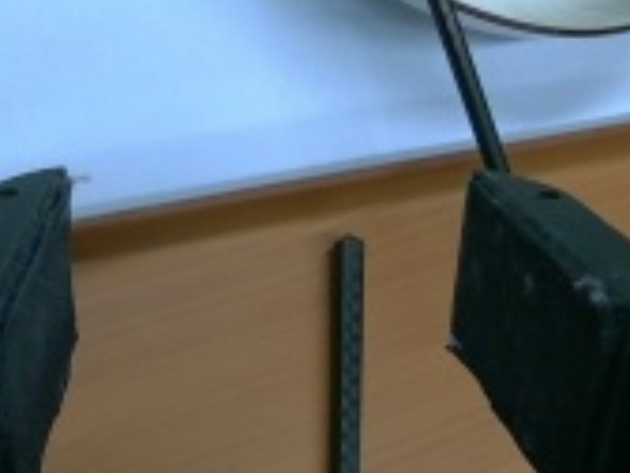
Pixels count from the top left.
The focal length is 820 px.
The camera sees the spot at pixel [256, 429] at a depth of 178 millimeters.
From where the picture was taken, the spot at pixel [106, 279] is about 171 millimeters away.
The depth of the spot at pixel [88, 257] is 168 millimeters.
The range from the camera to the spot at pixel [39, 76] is 179 millimeters.
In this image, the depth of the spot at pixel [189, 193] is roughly 190 millimeters.
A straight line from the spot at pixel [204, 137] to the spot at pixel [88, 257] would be 44 millimeters long.
